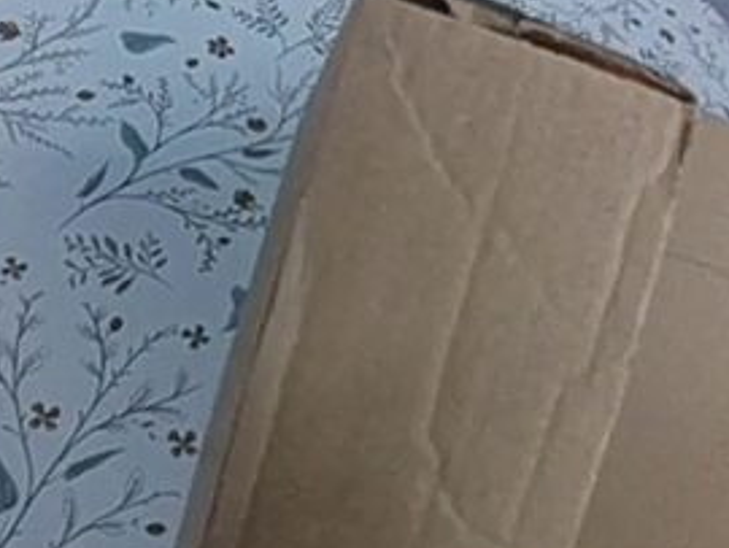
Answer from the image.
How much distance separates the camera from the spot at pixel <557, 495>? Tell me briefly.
Around 0.127 metres.
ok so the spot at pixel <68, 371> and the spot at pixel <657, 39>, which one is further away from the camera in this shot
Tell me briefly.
Probably the spot at pixel <657, 39>.
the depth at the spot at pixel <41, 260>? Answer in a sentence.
It's 0.420 metres away.
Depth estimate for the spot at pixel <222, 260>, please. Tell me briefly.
Depth: 0.457 metres.
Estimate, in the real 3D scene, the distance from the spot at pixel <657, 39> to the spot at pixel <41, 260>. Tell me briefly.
Close to 0.531 metres.
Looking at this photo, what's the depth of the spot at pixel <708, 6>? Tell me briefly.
Roughly 0.791 metres.
